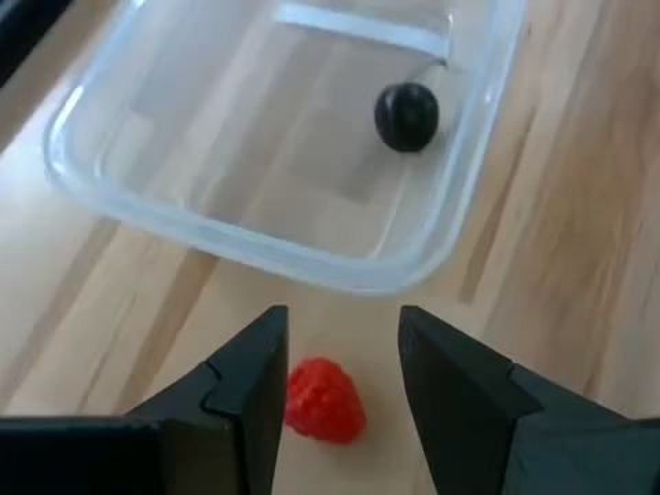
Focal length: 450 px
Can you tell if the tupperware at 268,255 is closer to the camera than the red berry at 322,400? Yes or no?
no
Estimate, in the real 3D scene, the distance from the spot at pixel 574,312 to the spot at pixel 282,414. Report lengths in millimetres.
about 109 mm
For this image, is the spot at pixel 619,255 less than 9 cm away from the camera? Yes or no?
no
